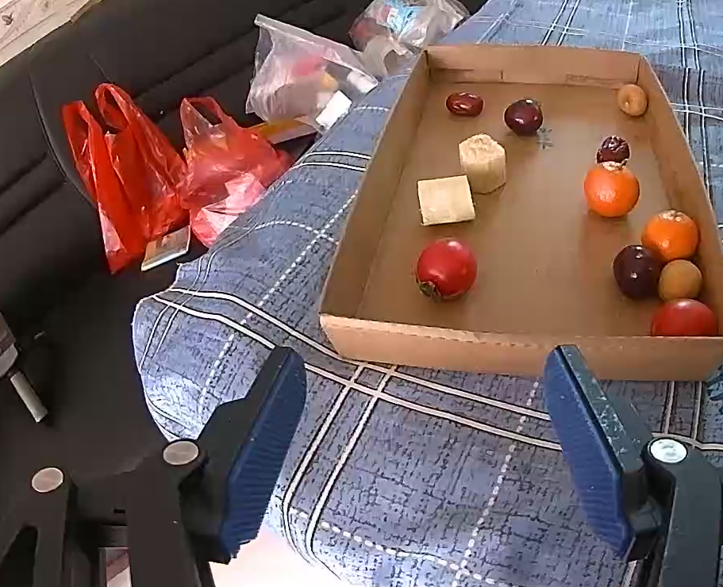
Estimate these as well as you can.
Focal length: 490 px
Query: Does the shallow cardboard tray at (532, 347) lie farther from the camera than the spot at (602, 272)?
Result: No
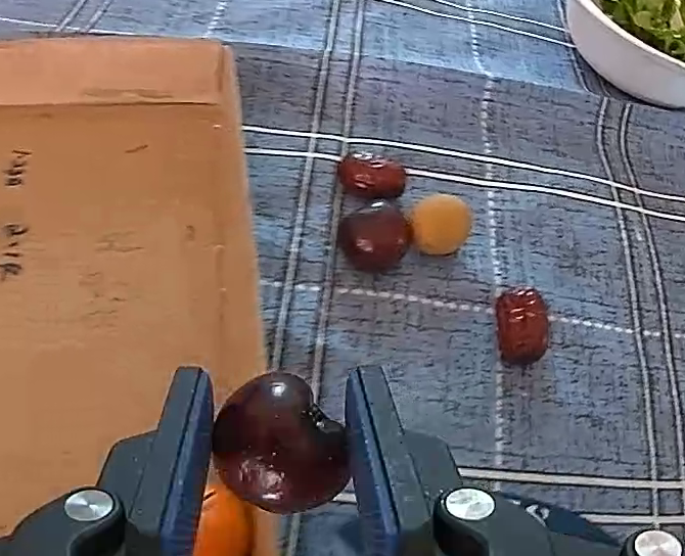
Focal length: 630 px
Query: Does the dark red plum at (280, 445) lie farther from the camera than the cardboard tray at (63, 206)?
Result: No
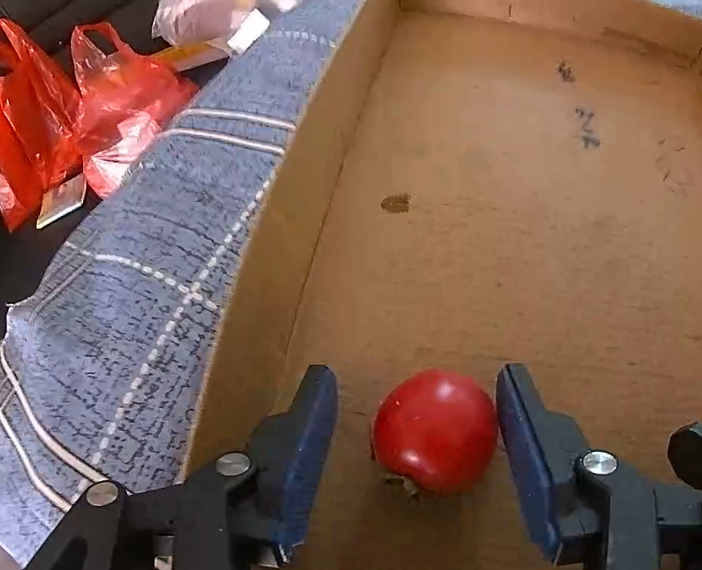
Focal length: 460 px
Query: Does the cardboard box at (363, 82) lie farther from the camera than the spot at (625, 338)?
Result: Yes
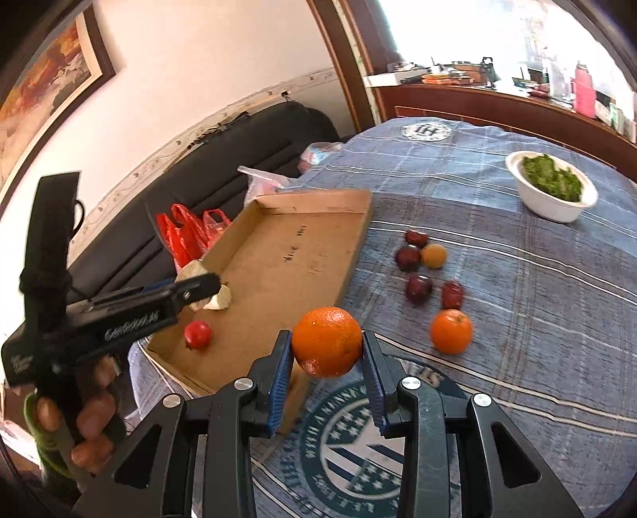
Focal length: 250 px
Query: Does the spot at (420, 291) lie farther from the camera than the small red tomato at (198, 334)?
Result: No
